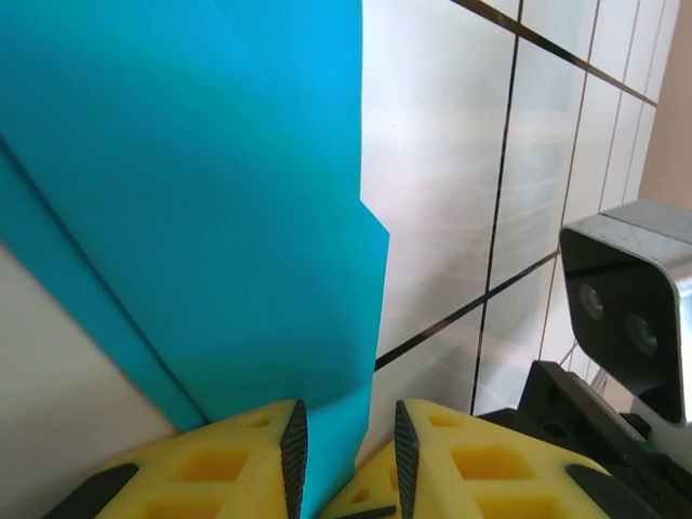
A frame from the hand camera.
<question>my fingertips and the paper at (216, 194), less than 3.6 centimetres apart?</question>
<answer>no</answer>
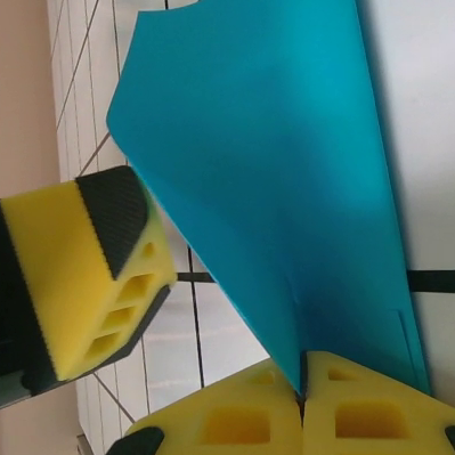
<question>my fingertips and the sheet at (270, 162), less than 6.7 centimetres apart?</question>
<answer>yes</answer>
